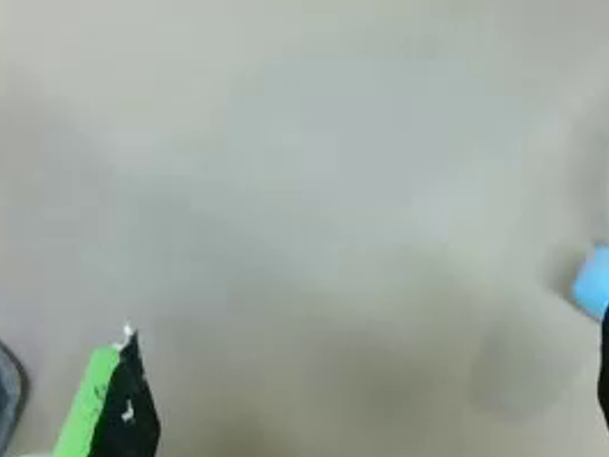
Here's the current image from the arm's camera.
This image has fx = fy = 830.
Say the depth of the point at column 352, row 235. Measure in cm. Answer in JSON.

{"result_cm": 25}

Report the depth value at the point at column 196, row 451. Measure in cm. Answer in JSON.

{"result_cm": 25}

Where along the depth axis is the point at column 329, row 3, counting from the camera? Measure in cm. Answer in JSON.

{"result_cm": 25}

Compute the depth of the point at column 127, row 143 in camera coordinates. Measure in cm. Answer in JSON.

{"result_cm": 25}

how about the point at column 426, row 336, is it farther than 50 cm from the camera
Answer in JSON.

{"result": false}

I want to know how far the point at column 313, row 60 is from the camera. Measure in cm. Answer in JSON.

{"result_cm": 25}

